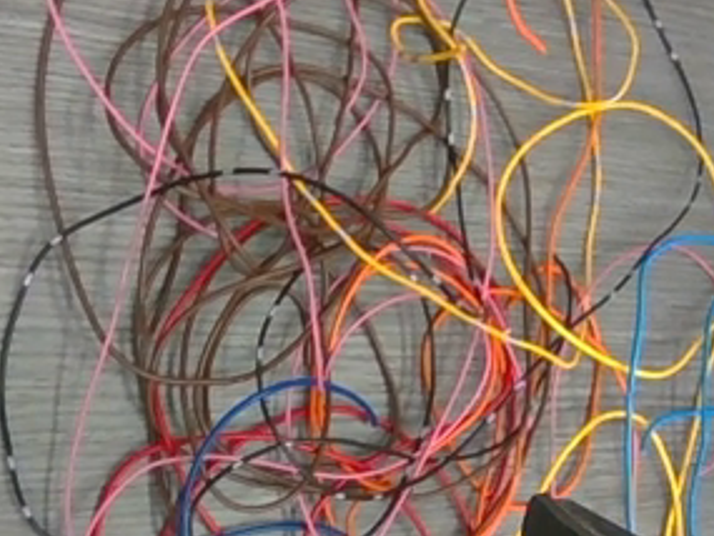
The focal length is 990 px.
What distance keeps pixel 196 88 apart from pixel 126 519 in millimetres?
121

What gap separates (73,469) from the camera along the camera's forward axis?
0.248 m

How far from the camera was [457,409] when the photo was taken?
310 millimetres

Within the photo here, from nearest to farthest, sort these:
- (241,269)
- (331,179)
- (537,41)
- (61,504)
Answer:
(61,504)
(241,269)
(331,179)
(537,41)

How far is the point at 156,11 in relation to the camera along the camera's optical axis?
10.95 inches

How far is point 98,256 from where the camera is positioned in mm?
260

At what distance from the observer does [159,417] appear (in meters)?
0.256

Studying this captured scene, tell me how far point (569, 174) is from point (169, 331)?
0.158 meters

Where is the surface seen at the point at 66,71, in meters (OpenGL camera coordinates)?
(-0.077, 0.052, -0.263)

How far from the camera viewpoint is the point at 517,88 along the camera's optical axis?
0.340m

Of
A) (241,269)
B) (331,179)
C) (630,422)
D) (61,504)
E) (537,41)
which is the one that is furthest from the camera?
(537,41)

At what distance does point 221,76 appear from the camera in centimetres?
28.5

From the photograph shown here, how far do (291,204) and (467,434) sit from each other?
9.2 centimetres

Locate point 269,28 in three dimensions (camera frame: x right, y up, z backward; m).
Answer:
(-0.026, 0.068, -0.294)

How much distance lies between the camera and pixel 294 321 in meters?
0.286

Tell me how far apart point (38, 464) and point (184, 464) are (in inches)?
1.55

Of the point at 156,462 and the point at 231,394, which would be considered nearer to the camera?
the point at 156,462

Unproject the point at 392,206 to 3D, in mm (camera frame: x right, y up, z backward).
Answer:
(10, 18, -304)

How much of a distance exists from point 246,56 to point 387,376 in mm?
102

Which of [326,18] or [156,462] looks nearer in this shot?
[156,462]

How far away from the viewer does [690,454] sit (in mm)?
359

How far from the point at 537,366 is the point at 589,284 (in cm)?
4.1

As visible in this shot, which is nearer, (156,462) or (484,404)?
(156,462)
